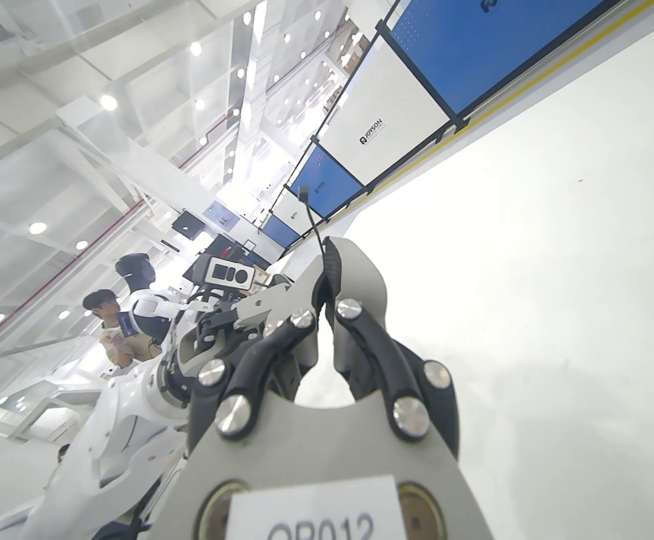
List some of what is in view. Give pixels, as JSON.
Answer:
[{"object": "black zip tie", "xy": [304, 195]}]

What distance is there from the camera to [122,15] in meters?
2.827

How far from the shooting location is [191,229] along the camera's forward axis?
3.314 metres

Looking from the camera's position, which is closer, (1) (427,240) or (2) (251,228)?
(1) (427,240)

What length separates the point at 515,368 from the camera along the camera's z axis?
0.552 ft

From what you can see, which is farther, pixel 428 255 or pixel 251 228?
pixel 251 228

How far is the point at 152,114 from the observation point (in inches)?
141.98

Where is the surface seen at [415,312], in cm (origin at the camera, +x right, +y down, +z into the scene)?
(9.4, 7.5, 28.9)

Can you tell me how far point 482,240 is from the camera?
0.272 metres

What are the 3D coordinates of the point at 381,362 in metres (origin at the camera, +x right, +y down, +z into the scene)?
(0.012, 0.033, 0.069)

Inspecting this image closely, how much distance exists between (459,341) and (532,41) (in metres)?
2.062

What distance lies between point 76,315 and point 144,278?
16.106 feet

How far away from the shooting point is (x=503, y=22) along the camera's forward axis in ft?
4.476

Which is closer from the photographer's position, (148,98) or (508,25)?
(508,25)

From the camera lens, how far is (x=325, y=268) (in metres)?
0.116

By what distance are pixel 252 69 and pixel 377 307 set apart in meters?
5.769

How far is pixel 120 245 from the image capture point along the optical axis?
4.237m

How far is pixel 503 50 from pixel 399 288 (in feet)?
6.487
